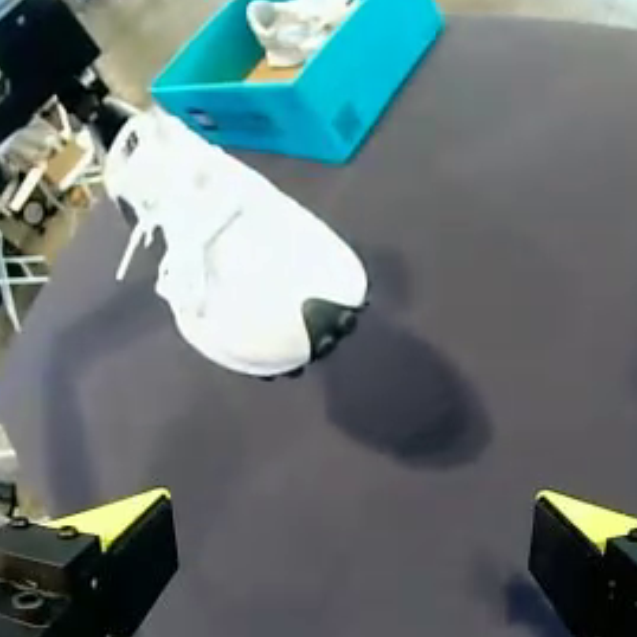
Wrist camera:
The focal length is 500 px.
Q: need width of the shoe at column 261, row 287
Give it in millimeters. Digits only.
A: 92
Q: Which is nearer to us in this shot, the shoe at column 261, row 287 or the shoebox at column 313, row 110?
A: shoe
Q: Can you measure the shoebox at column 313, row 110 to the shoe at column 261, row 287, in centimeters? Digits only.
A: 37.6
